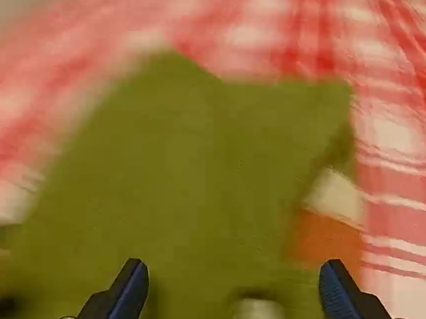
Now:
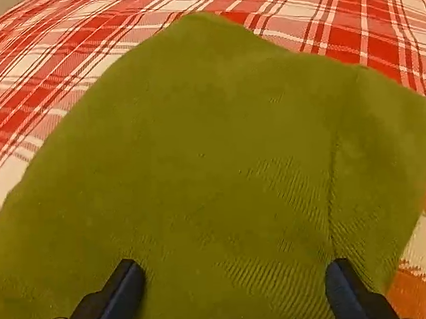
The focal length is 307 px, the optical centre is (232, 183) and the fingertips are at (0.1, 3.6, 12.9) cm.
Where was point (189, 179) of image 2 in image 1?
[177, 192]
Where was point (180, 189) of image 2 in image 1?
[170, 199]
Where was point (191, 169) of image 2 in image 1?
[177, 184]
